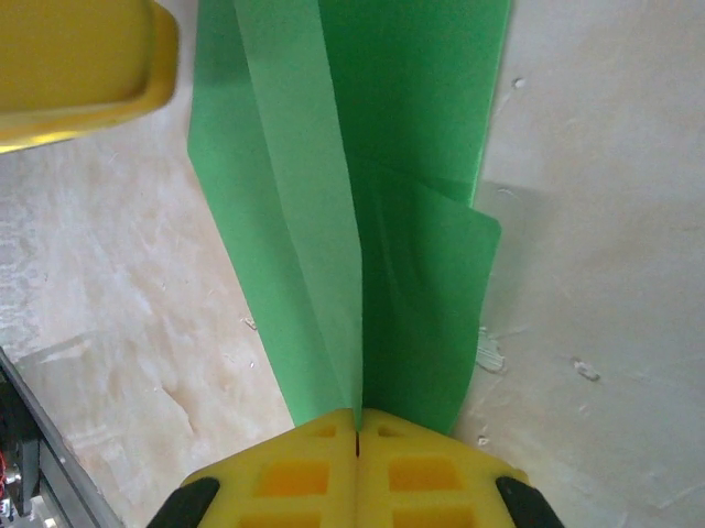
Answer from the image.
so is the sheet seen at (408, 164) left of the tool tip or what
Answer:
no
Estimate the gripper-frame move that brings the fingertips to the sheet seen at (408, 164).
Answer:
0.4 inches right, 2.1 inches up, 0.6 inches forward
